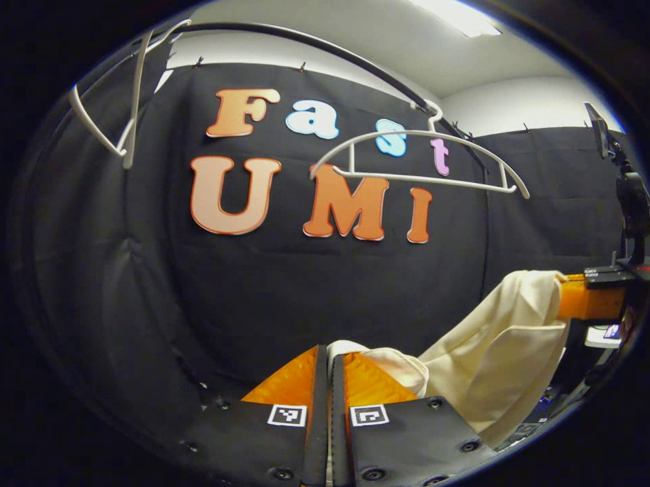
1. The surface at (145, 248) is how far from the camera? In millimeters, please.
Estimated at 586 mm.
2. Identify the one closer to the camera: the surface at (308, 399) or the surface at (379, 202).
That would be the surface at (308, 399).
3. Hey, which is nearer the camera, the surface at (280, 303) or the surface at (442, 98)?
That would be the surface at (280, 303).
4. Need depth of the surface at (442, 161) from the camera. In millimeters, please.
Maybe 965 mm.
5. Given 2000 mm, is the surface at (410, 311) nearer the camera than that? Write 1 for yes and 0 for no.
1
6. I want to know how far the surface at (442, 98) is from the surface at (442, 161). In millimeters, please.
I'd say 2064 mm.
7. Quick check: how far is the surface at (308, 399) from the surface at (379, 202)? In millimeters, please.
It comes to 824 mm.
